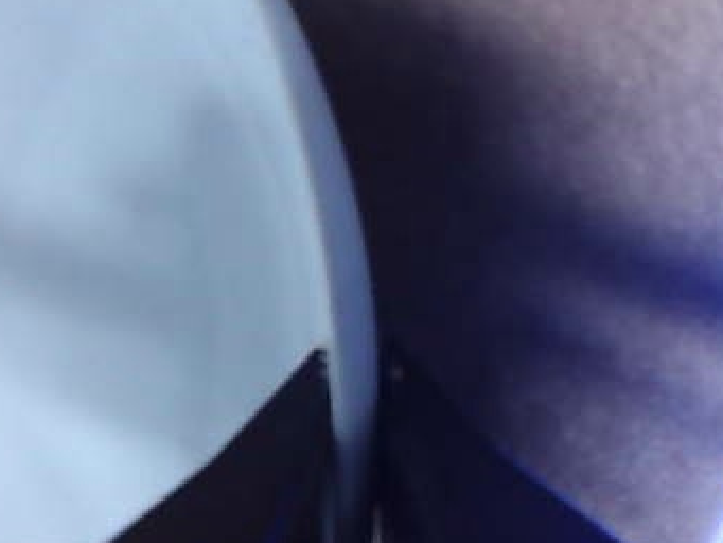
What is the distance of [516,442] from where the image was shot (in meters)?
0.160

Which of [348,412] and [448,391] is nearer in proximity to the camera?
[348,412]

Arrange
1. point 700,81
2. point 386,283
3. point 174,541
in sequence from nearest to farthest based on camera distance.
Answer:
1. point 174,541
2. point 700,81
3. point 386,283

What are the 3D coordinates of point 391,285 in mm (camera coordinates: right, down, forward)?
(5, 2, 161)

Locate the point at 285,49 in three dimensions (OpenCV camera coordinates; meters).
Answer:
(-0.010, -0.029, 0.124)

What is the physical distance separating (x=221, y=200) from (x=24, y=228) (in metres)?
0.044

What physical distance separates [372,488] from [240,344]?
0.047m

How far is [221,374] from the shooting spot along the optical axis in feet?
0.524

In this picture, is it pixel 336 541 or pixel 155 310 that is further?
pixel 155 310

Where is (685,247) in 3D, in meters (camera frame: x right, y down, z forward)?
(0.048, -0.004, 0.144)

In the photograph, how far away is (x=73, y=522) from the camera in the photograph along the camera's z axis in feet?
0.583

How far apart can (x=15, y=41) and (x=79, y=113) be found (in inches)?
0.71

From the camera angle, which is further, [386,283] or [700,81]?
[386,283]

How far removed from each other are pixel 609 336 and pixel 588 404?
1.2 centimetres

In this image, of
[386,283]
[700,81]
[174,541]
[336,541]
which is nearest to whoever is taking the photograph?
[174,541]

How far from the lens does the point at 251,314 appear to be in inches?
6.10

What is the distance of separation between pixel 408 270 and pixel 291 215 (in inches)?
0.93

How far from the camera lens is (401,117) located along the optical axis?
15.4 cm

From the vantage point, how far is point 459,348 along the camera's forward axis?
160 millimetres

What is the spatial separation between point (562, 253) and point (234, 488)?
0.249ft

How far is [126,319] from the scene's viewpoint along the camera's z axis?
0.167 m

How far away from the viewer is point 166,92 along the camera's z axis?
0.154 metres

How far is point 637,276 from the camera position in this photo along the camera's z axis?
14.8 cm
